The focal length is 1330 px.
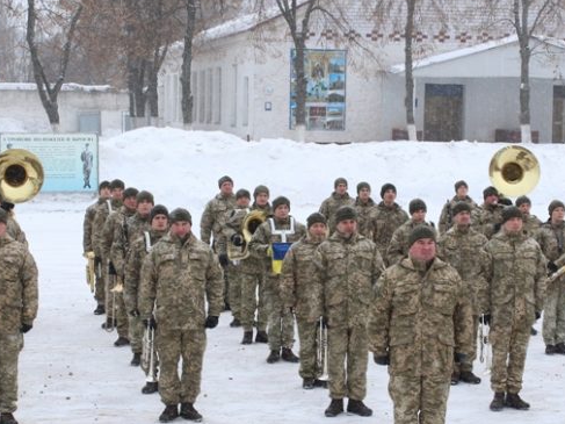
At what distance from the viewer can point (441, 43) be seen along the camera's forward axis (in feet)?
158

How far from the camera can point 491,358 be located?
12.7 metres

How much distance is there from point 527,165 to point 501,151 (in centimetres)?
62

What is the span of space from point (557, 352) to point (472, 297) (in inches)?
117

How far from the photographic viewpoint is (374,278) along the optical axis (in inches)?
475

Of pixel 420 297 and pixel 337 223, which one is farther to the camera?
pixel 337 223

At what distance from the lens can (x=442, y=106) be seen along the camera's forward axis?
159 feet

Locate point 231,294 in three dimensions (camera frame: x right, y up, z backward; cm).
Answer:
(-65, -104, -1696)

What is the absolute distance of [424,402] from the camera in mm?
9256

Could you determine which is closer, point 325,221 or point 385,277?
point 385,277

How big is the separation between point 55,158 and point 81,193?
1.04 meters

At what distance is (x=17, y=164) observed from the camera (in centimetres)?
1753

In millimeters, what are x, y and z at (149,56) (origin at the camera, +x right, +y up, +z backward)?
(-4638, 5413, -46753)

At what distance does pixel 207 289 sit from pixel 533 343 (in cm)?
555

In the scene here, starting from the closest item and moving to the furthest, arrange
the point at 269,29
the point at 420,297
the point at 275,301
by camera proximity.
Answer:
the point at 420,297 → the point at 275,301 → the point at 269,29

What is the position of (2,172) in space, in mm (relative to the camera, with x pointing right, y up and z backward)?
(-3614, 511, -17481)

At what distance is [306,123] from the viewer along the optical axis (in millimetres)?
46743

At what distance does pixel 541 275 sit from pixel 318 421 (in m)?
2.43

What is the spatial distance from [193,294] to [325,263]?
138 cm

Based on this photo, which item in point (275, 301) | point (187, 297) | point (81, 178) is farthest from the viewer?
point (81, 178)

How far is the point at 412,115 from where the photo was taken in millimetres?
43248

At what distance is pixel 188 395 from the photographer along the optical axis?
37.7ft

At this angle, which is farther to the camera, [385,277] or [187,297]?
[187,297]
